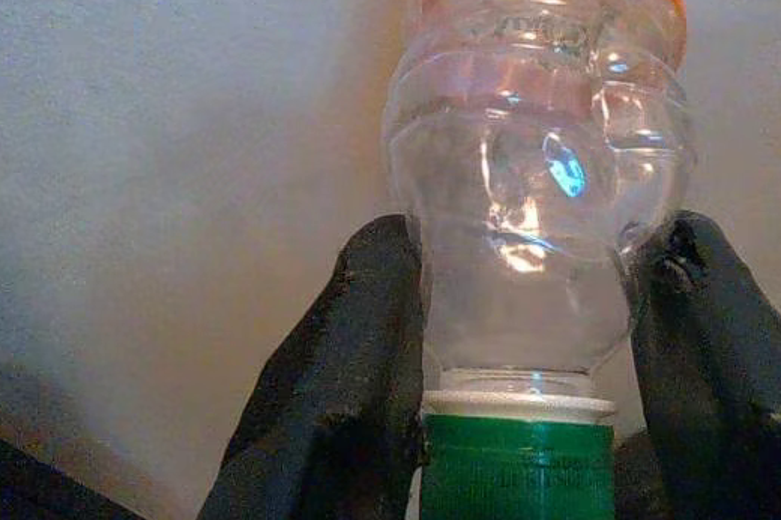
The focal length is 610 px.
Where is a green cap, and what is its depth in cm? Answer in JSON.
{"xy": [511, 489], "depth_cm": 7.8}
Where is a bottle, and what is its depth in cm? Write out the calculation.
Pixel: (538, 128)
Endpoints: (397, 196), (681, 196)
Span in the image = 681 - 397 = 284 px
Actual span ≈ 4.3 cm
Distance = focal length × actual span / span in the image = 610 × 4.3 / 284 = 9.2 cm
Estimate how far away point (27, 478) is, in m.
0.269
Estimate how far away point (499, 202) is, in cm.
8.5
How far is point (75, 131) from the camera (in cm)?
20.6
